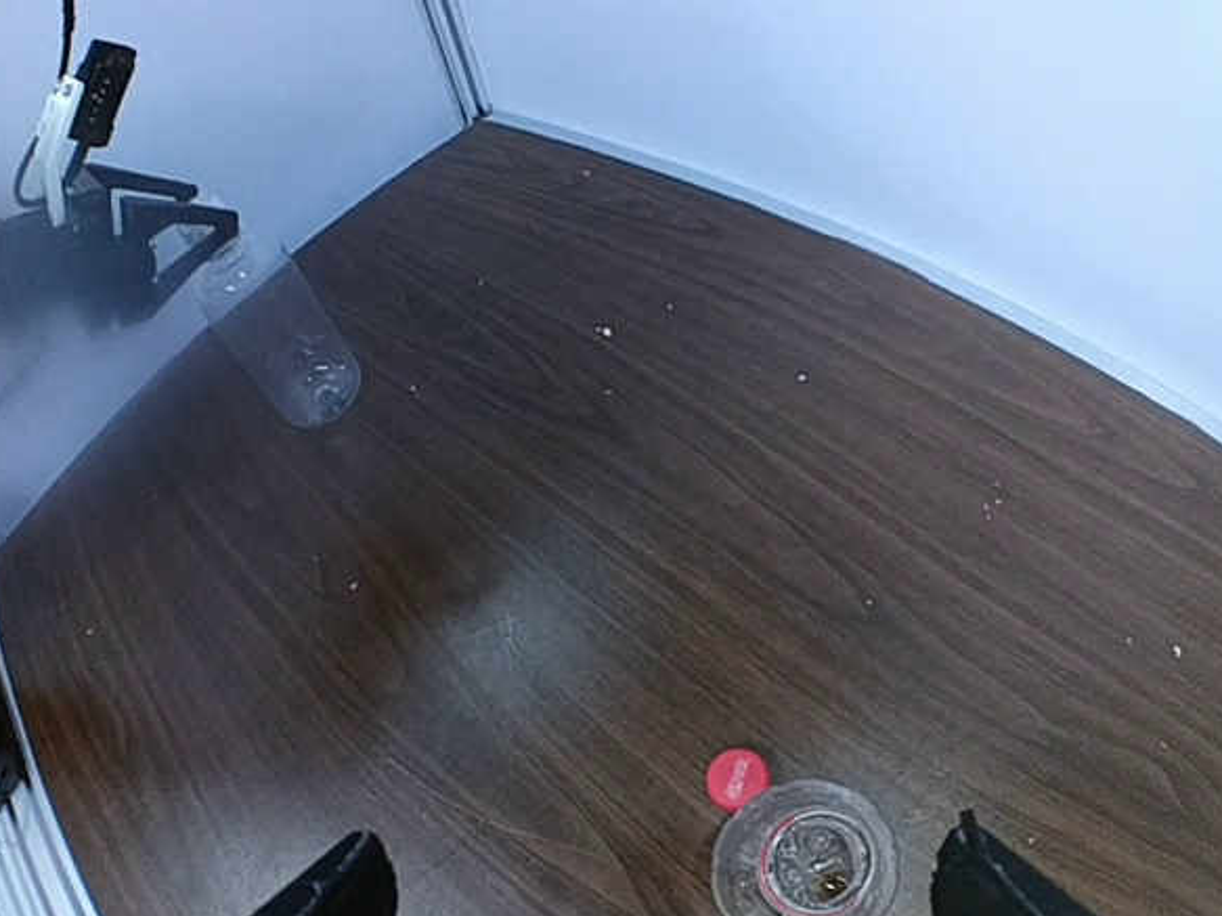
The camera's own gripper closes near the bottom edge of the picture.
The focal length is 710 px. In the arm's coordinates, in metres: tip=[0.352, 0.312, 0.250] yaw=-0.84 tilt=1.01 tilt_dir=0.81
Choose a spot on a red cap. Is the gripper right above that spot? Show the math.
Red cap: pixel (738, 774)
Going straight down, the gripper lands at: (723, 901)
Offset right in the image ≈ 0.004 m
Offset up in the image ≈ 0.060 m
Image right, in the arm's axes = (cos(yaw), sin(yaw)) = (cos(-0.84), sin(-0.84)) = (0.667, -0.745)
Image up, in the arm's axes = (-sin(yaw), cos(yaw)) = (0.745, 0.667)
Move = offset right × image right + offset up × image up = 0.004 × (0.667, -0.745) + 0.060 × (0.745, 0.667) = (0.047, 0.037) m
Target = tip + move = (0.352, 0.312) + (0.047, 0.037) = (0.399, 0.349) m
Length of the move = √(0.047² + 0.037²) = 0.060 m
Lined up (within 0.02 m)? 0.060 ≥ 0.02, so no
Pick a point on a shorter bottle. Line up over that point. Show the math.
Shorter bottle: pixel (258, 302)
Going straight down, the gripper lands at: (723, 901)
Offset right in the image ≈ -0.258 m
Offset up in the image ≈ 0.308 m
Image right, in the arm's axes = (cos(yaw), sin(yaw)) = (cos(-0.84), sin(-0.84)) = (0.667, -0.745)
Image up, in the arm's axes = (-sin(yaw), cos(yaw)) = (0.745, 0.667)
Move = offset right × image right + offset up × image up = -0.258 × (0.667, -0.745) + 0.308 × (0.745, 0.667) = (0.057, 0.398) m
Target = tip + move = (0.352, 0.312) + (0.057, 0.398) = (0.409, 0.710) m
Length of the move = √(0.057² + 0.398²) = 0.402 m
Lined up before the move (within 0.02 m)? 0.402 ≥ 0.02, so no
